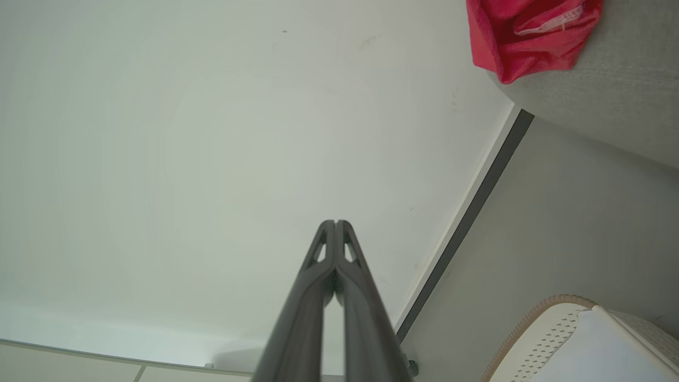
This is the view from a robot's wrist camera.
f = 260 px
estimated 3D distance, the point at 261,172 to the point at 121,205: 0.390m.
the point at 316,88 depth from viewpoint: 0.552m.
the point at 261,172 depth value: 0.646m.
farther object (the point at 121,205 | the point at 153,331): The point at 153,331.
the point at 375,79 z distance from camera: 0.549m.
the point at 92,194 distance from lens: 0.646m.
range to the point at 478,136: 0.627m.
